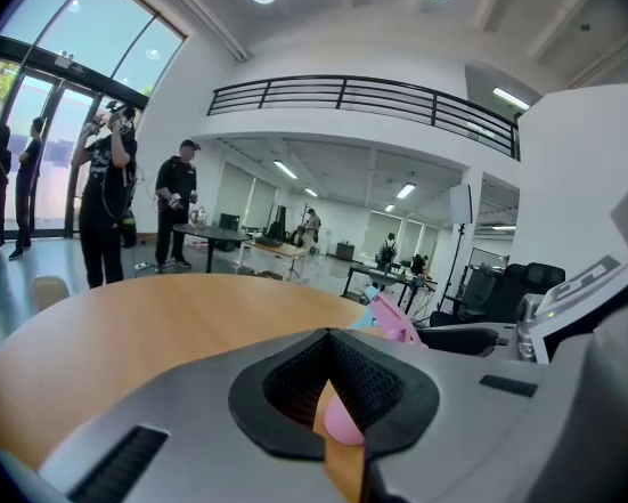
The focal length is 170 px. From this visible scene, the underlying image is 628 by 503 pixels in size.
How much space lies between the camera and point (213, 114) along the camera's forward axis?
2.68 metres

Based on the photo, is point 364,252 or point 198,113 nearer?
point 198,113

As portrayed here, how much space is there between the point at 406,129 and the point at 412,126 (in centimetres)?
10.1

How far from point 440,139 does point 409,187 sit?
51.57 inches

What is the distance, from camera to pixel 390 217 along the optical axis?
191.87 inches

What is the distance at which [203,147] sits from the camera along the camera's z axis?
308.0 cm

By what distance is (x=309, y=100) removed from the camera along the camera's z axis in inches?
84.77

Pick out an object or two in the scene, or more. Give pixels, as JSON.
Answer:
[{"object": "bottle", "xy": [392, 321]}]

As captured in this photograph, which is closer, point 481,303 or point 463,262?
point 481,303

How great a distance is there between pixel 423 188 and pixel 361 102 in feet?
7.39

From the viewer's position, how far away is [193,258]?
273.0 centimetres

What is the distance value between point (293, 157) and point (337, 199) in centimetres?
201.9

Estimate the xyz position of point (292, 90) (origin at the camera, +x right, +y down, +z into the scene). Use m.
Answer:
(-0.416, -2.698, 2.237)

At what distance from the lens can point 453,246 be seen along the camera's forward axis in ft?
5.99

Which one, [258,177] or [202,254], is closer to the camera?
[202,254]

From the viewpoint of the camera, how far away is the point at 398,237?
16.049ft

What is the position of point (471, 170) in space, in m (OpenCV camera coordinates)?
(1.962, -1.011, 1.531)

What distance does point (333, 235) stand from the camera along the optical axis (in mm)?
5276
